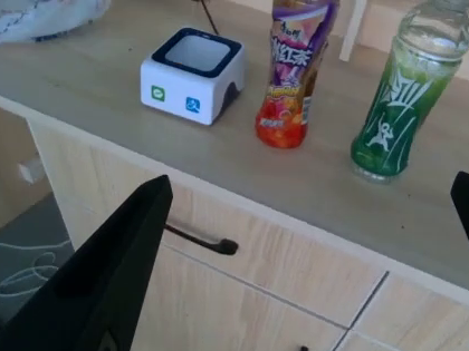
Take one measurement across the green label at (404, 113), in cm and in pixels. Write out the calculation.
Real size ≈ 5.2 cm
Edge pixels: (375, 98), (422, 123)
Size in the image = sqrt((422 - 375)^2 + (123 - 98)^2) = 53 px
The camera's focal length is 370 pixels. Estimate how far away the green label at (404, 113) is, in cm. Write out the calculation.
Distance from the camera = focal length * real size / size in the image = 370 * 5.2 / 53 = 36.3 cm
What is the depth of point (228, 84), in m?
0.446
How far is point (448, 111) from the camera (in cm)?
57.5
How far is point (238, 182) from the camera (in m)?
0.401
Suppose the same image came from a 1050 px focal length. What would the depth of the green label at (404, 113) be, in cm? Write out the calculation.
Distance from the camera = focal length * real size / size in the image = 1050 * 5.2 / 53 = 103.0 cm
